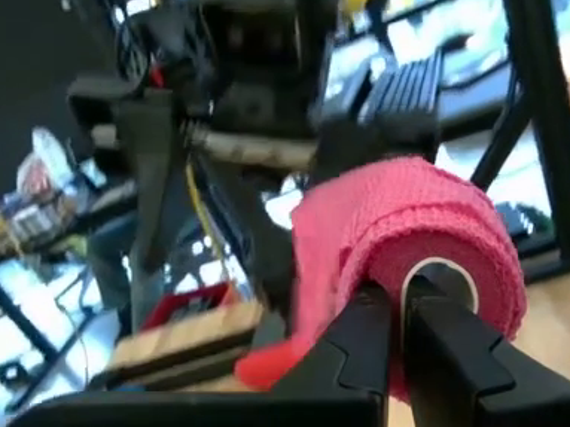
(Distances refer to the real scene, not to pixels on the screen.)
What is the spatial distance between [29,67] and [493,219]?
3776 millimetres

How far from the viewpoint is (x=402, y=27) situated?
3021 mm

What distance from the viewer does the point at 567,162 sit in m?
0.49

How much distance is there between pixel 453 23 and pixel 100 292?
2.78 metres

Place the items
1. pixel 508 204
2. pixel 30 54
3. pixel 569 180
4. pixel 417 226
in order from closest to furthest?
pixel 417 226, pixel 569 180, pixel 508 204, pixel 30 54

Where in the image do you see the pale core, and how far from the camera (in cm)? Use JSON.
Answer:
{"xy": [436, 281], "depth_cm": 9.8}

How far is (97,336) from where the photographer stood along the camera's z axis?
314.5 centimetres

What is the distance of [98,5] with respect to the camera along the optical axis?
3.321ft

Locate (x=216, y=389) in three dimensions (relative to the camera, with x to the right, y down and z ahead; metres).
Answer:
(-0.094, 0.247, 0.683)

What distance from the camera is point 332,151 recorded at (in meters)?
0.23

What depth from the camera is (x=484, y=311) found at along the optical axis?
99 mm

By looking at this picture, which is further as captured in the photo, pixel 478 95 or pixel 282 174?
pixel 478 95

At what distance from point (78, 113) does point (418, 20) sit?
3133 millimetres

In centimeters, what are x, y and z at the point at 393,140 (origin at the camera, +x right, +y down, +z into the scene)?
(5.2, -3.5, 22.5)

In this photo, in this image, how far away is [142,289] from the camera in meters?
2.57

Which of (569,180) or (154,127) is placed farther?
(569,180)

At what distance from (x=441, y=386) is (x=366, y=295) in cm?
2.6

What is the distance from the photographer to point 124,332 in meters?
3.02
